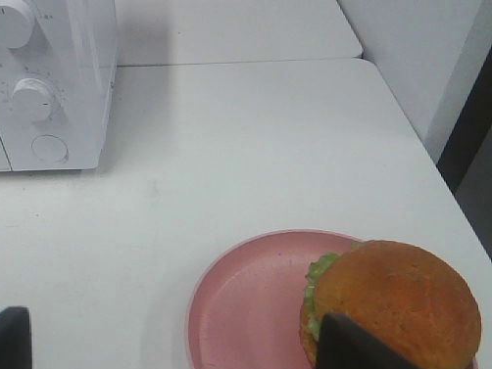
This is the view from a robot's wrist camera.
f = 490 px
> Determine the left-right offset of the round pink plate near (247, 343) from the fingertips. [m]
0.059 to the right
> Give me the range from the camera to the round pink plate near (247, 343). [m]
0.389
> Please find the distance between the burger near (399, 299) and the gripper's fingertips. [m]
0.226
